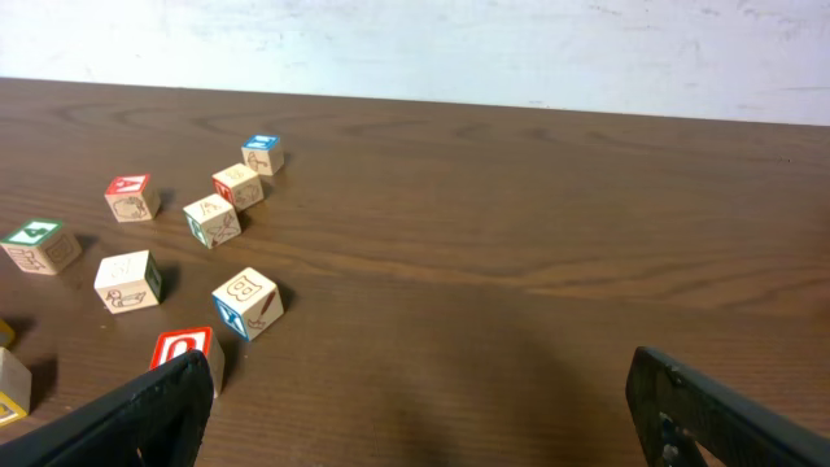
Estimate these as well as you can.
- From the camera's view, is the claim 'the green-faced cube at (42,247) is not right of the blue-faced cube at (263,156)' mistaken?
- No
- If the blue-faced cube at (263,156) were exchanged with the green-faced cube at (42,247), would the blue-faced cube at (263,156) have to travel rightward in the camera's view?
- No
